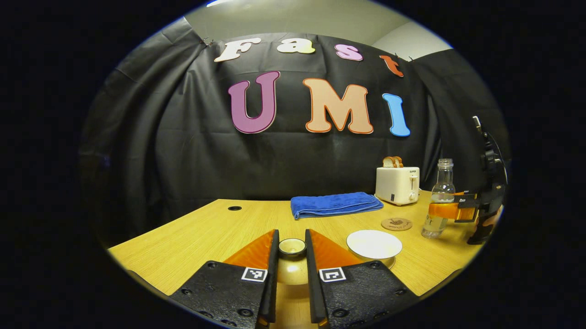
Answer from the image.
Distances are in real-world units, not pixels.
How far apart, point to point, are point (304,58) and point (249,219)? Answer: ~93.7cm.
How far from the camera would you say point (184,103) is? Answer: ~51.6cm.
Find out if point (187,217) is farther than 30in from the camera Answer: No.
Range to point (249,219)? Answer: ~43.2cm.
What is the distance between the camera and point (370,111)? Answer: ~62.0cm.
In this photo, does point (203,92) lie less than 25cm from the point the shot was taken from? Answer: No.
